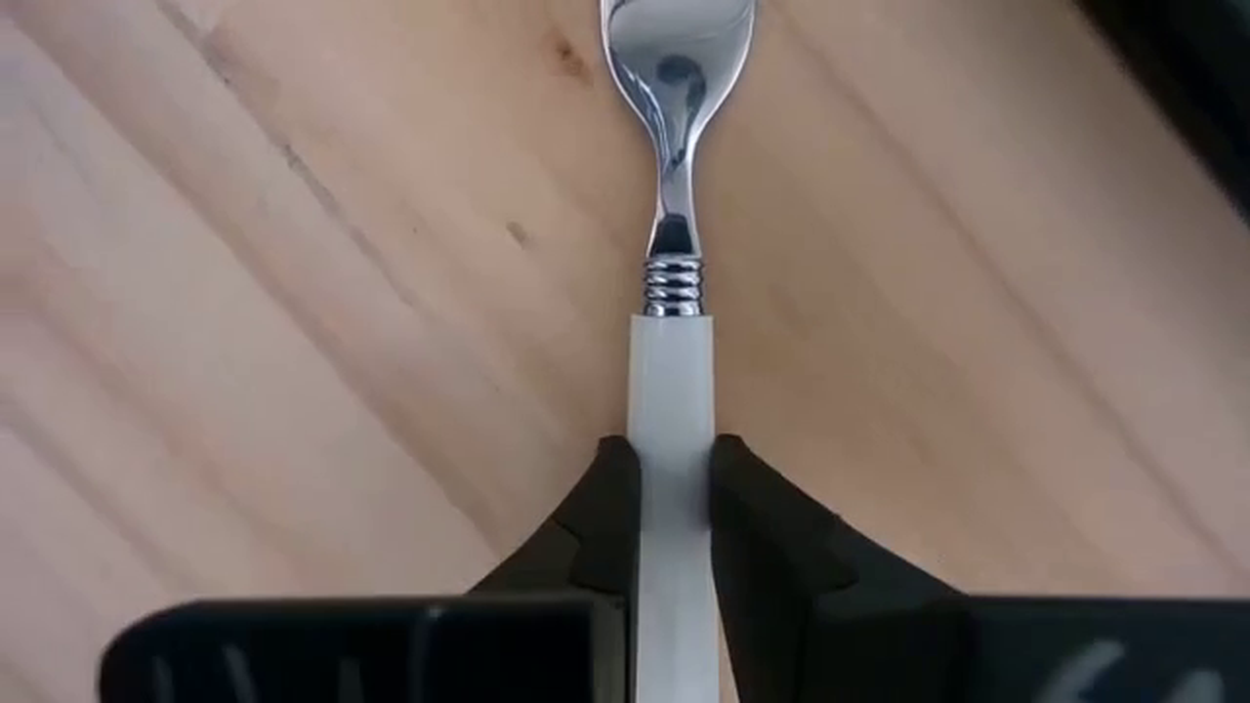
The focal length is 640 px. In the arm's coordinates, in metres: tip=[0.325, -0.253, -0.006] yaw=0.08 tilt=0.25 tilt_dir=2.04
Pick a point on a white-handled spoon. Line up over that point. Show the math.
White-handled spoon: pixel (672, 391)
Where the gripper would land: (681, 461)
Error right in the picture ≈ -0.002 m
Error up in the picture ≈ 0.014 m
Picture right, in the arm's axes = (cos(yaw), sin(yaw)) = (cos(0.08), sin(0.08)) = (0.997, 0.080)
Picture up, in the arm's axes = (-sin(yaw), cos(yaw)) = (-0.080, 0.997)
Move = error right × picture right + error up × picture up = -0.002 × (0.997, 0.080) + 0.014 × (-0.080, 0.997) = (-0.003, 0.014) m
New position = tip + move = (0.325, -0.253) + (-0.003, 0.014) = (0.322, -0.239) m
Distance to move = √((-0.003)² + 0.014²) = 0.014 m
Lined up before the move (within 0.02 m)? 0.014 < 0.02, so yes
